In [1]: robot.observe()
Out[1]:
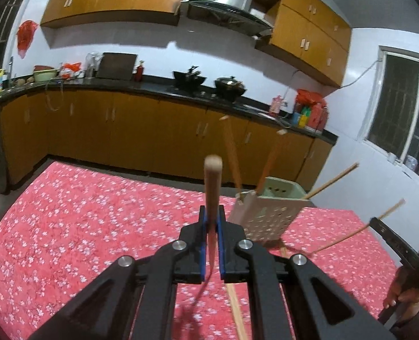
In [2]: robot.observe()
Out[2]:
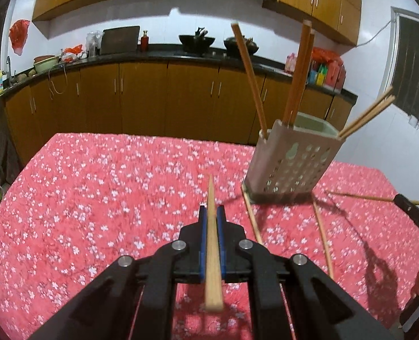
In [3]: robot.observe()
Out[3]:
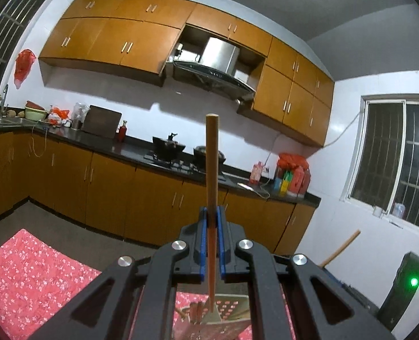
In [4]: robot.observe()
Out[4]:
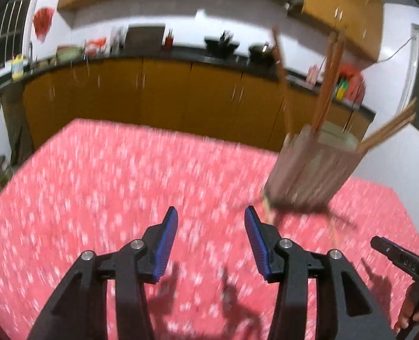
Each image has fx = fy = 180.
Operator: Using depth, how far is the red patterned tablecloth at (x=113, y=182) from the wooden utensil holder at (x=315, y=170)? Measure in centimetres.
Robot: 31
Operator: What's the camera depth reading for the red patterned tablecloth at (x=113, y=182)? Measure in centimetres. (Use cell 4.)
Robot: 25
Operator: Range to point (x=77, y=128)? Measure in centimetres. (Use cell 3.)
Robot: 145
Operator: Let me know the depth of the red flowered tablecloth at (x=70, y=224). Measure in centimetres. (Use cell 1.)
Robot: 24
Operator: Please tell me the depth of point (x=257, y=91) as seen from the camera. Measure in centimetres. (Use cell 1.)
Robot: 182
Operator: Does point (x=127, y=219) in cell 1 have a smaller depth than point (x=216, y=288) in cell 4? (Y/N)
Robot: N
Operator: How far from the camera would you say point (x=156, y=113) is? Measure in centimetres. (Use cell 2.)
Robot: 131
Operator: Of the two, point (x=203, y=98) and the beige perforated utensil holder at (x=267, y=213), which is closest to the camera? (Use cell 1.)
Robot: beige perforated utensil holder at (x=267, y=213)
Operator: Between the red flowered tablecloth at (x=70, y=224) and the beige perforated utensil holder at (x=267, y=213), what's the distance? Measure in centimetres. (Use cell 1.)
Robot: 37
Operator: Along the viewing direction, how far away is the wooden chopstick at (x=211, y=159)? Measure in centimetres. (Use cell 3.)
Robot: 9
